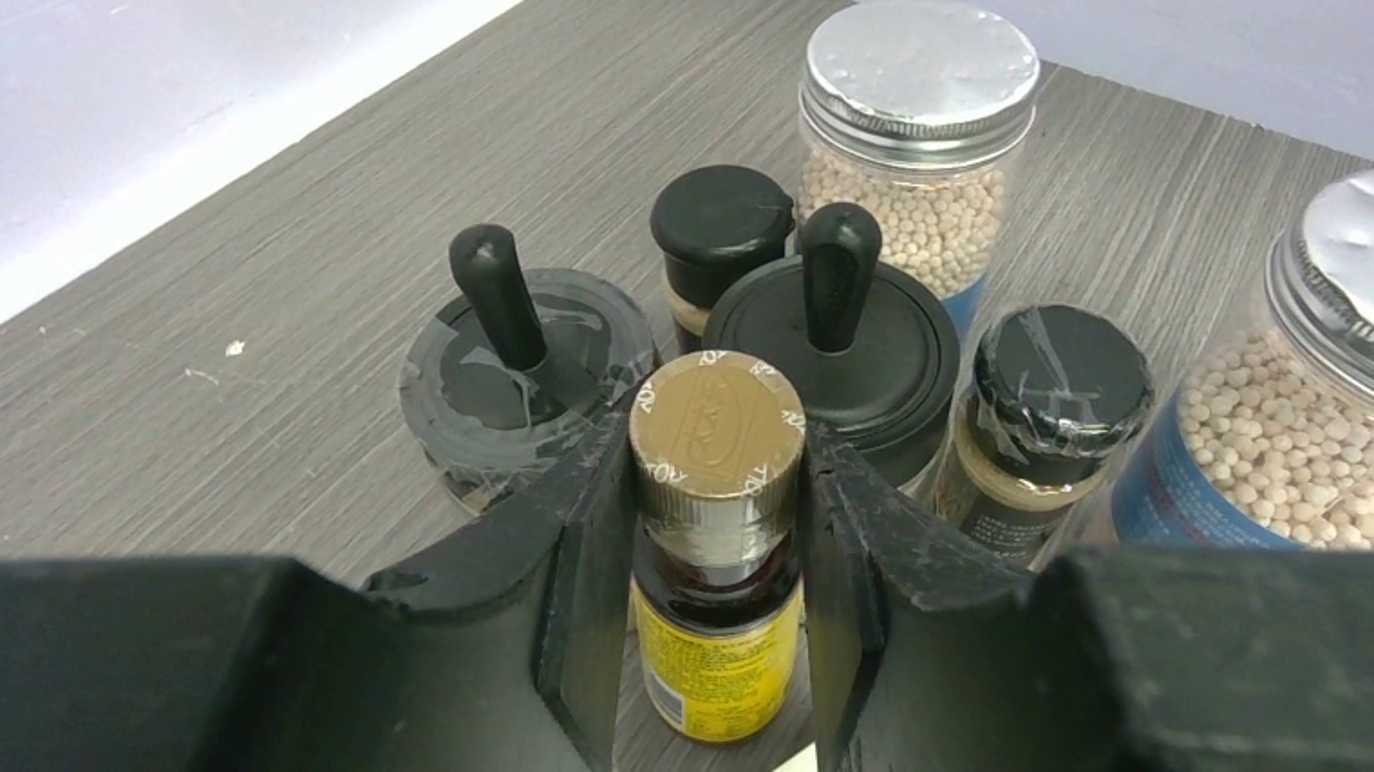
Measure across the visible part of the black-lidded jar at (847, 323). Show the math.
True size ≈ 5.7 cm
Edges: (769, 265), (949, 400)
Size in the image = √((949 - 769)² + (400 - 265)²) = 225 px
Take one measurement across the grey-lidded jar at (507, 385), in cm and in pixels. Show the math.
True size ≈ 6.2 cm
Edges: (452, 493), (568, 270)
Size in the image = √((568 - 452)² + (493 - 270)²) = 251 px
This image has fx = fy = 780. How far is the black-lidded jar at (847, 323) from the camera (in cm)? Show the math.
Distance from the camera = focal length × true size / size in the image = 780 × 5.7 / 225 = 19.8 cm
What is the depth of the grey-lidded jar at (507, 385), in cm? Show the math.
Distance from the camera = focal length × true size / size in the image = 780 × 6.2 / 251 = 19.3 cm
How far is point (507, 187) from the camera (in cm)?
39.7
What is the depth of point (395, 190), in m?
0.400
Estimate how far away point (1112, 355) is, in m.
0.185
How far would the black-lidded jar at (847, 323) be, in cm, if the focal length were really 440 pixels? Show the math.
Distance from the camera = focal length × true size / size in the image = 440 × 5.7 / 225 = 11.1 cm
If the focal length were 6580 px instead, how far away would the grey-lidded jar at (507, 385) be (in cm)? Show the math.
Distance from the camera = focal length × true size / size in the image = 6580 × 6.2 / 251 = 162.5 cm
